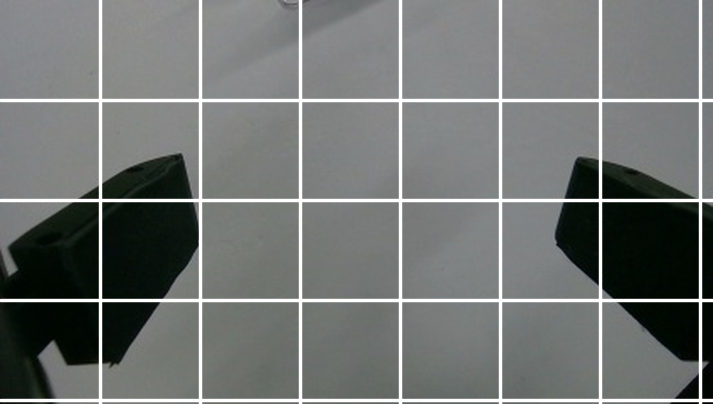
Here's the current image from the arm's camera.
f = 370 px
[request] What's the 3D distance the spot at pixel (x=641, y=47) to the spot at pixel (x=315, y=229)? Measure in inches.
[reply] 9.6 inches
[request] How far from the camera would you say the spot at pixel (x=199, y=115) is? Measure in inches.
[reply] 8.2 inches
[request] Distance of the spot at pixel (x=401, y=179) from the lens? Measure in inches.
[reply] 7.7 inches
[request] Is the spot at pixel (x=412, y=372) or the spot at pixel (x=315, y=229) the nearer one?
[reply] The spot at pixel (x=412, y=372)
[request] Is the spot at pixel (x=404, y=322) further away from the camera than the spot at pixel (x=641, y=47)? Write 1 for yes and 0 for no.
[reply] 0
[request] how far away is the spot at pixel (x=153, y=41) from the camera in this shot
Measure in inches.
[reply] 9.1 inches
